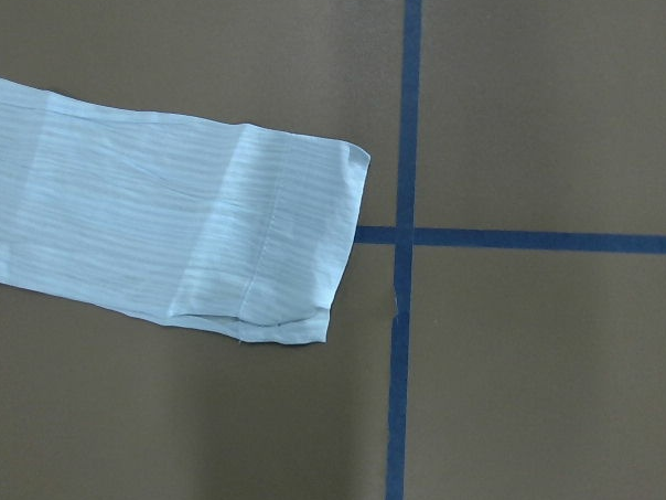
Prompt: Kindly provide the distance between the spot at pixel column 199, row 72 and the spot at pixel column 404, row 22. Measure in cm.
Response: 12.5

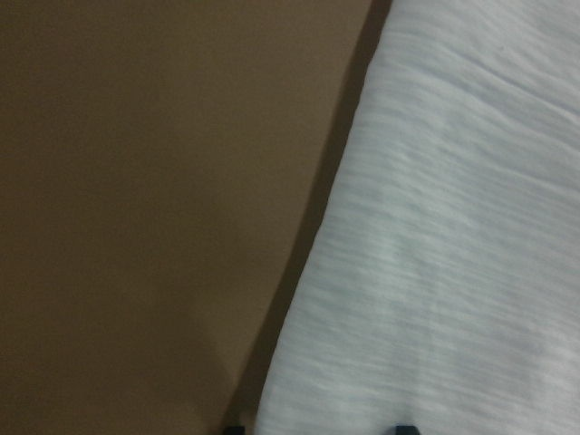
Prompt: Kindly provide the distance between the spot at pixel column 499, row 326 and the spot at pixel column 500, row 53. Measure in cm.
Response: 10.4

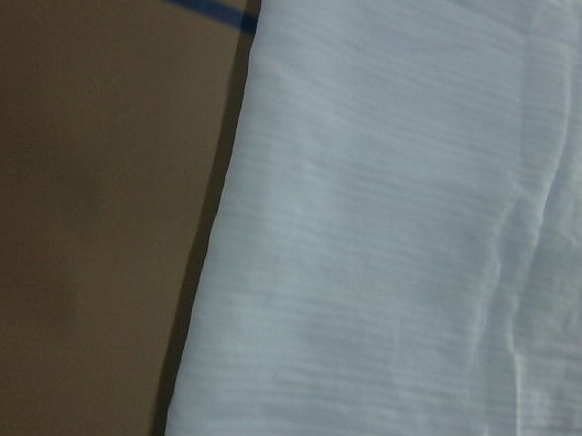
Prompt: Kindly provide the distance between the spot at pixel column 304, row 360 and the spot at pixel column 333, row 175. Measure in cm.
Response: 9.0

